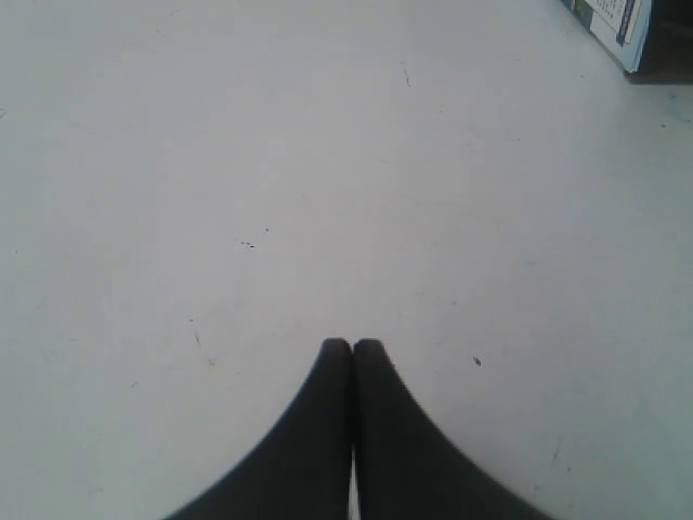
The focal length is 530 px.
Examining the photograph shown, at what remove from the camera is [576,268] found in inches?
11.80

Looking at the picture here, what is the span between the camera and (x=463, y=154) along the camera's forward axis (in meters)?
0.379

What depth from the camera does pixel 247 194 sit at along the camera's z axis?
13.85 inches

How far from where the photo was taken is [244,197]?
350 mm

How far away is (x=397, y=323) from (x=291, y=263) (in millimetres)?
72

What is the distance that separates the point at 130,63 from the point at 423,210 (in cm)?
31.6

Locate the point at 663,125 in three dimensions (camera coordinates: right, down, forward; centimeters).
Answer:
(23.6, -8.2, 39.8)

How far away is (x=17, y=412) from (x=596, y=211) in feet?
1.085

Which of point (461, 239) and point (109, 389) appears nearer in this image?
point (109, 389)

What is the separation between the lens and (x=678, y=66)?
430 mm

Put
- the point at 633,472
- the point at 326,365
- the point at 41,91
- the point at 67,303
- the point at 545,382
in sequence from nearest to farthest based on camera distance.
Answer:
the point at 326,365 < the point at 633,472 < the point at 545,382 < the point at 67,303 < the point at 41,91

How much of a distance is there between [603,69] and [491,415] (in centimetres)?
34.7

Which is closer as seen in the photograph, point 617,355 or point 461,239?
point 617,355

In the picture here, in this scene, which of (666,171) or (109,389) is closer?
(109,389)

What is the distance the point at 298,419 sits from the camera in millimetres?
84

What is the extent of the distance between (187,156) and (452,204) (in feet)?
0.622

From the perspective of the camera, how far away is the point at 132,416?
0.242 m

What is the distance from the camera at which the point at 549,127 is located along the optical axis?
0.399 m

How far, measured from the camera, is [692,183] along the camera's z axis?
0.350 m

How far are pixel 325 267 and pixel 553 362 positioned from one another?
128 mm

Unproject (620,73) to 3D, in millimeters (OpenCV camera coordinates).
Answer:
(232, -137, 452)

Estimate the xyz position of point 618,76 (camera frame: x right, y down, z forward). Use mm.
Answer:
(228, -133, 448)

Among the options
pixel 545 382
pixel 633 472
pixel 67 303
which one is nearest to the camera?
pixel 633 472
